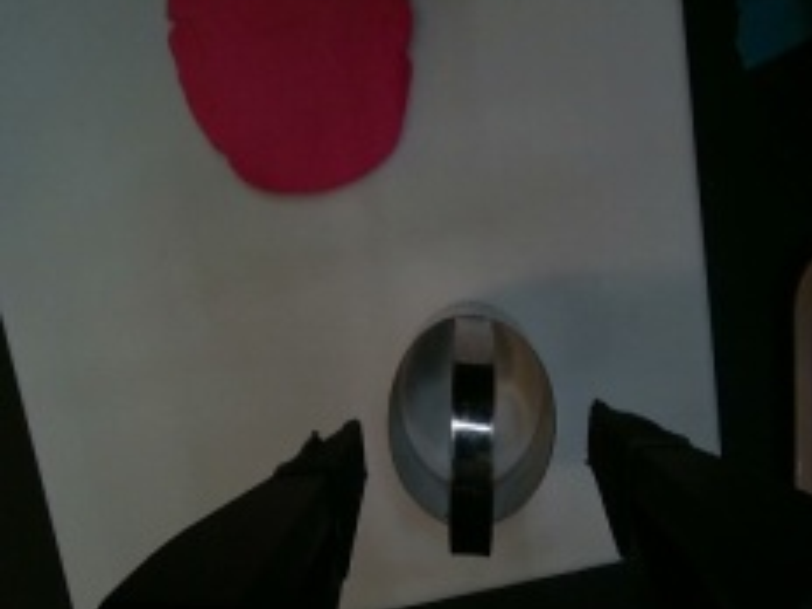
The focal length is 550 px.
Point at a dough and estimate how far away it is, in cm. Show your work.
Location: (302, 57)
Edges: (176, 63), (411, 63)
Span in pixels = 411 − 176 = 235 px
True span ≈ 8.6 cm
Distance from the camera = focal length × true span / span in pixels = 550 × 8.6 / 235 = 20.1 cm
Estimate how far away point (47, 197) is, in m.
0.208
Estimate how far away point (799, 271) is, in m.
0.201
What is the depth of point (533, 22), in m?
0.192
